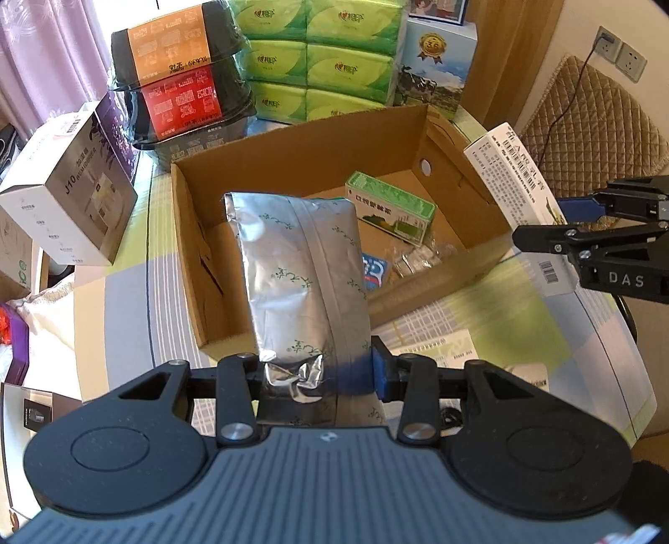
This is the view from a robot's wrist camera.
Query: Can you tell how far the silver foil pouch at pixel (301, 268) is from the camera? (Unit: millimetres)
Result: Roughly 122 mm from the viewpoint.
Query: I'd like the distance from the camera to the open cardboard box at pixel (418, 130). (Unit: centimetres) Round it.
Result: That's 40 cm.
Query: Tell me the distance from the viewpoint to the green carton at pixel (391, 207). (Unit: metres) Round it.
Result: About 0.37 m.
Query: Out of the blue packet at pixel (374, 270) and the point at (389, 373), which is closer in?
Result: The point at (389, 373) is closer to the camera.
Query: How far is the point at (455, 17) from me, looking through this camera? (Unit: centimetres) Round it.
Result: Maybe 38 cm.
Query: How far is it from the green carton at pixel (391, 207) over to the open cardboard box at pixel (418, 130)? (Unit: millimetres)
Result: My estimate is 134 mm.
